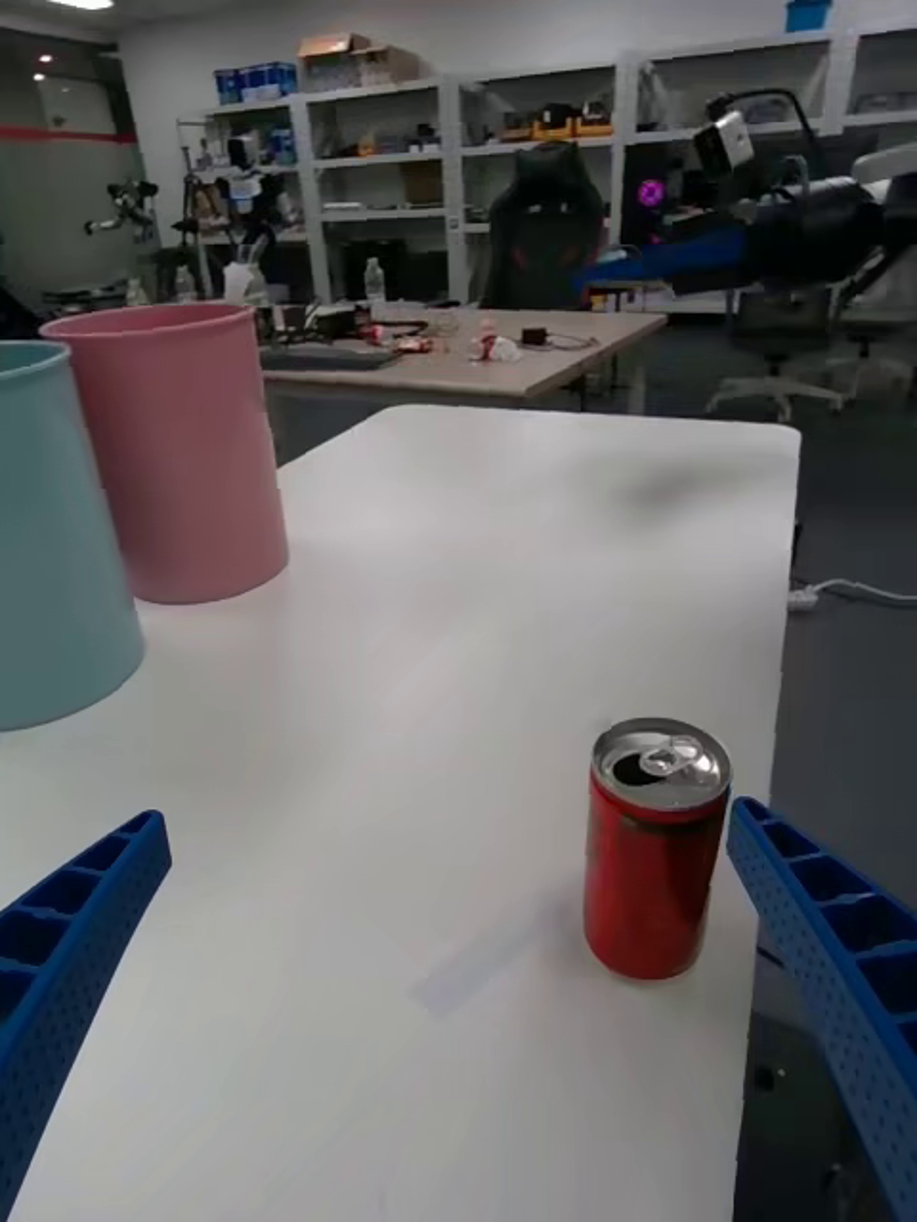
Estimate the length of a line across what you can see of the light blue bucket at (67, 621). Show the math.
Physical size: about 22.3 cm
Edge pixels: (71, 373), (71, 711)
Size in the image = 711 - 373 = 338 px
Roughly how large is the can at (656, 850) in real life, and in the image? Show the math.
Physical size: about 11.0 cm
Edge pixels: (650, 979), (663, 718)
Size in the image = sqrt((663 - 650)^2 + (979 - 718)^2) = 261 px
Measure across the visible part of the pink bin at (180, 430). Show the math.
Physical size: about 26.4 cm
Edge pixels: (145, 309), (190, 601)
Size in the image = sqrt((190 - 145)^2 + (601 - 309)^2) = 295 px
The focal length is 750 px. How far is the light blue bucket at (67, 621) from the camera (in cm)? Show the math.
Depth = focal length * physical size / size in the image = 750 * 22.3 / 338 = 49.5 cm
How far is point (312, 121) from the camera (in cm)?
683.2
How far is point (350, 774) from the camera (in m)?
0.443
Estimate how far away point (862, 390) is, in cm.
438.9
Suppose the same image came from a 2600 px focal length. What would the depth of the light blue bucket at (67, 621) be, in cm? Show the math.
Depth = focal length * physical size / size in the image = 2600 * 22.3 / 338 = 171.5 cm
